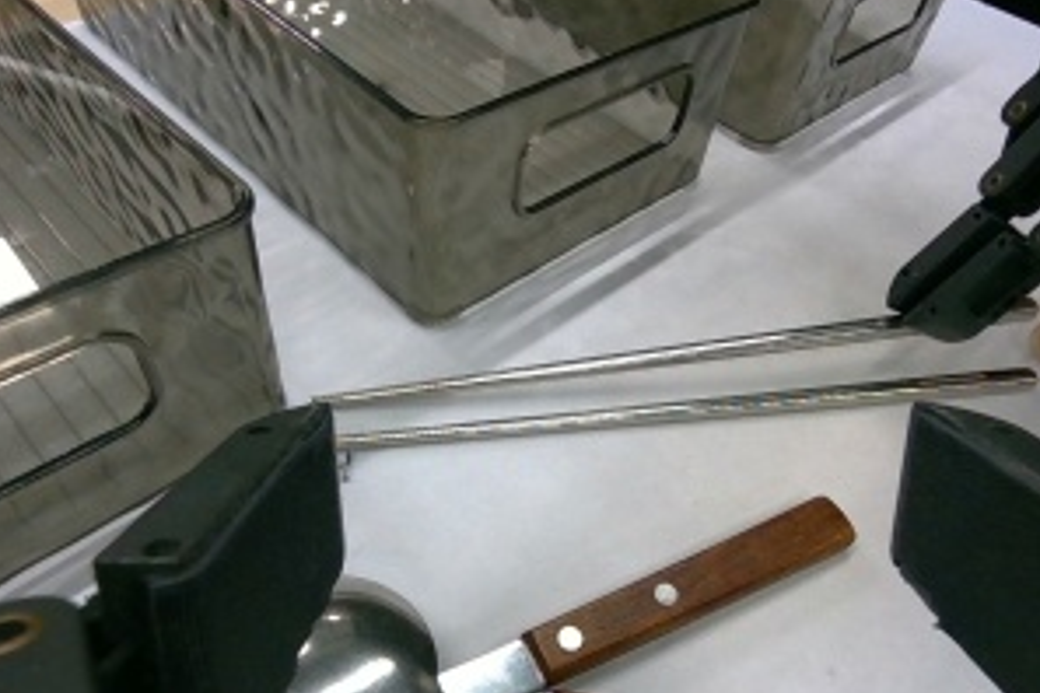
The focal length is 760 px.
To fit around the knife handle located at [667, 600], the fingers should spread 1.4 centimetres.
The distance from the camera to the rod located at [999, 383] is 26.3 centimetres.
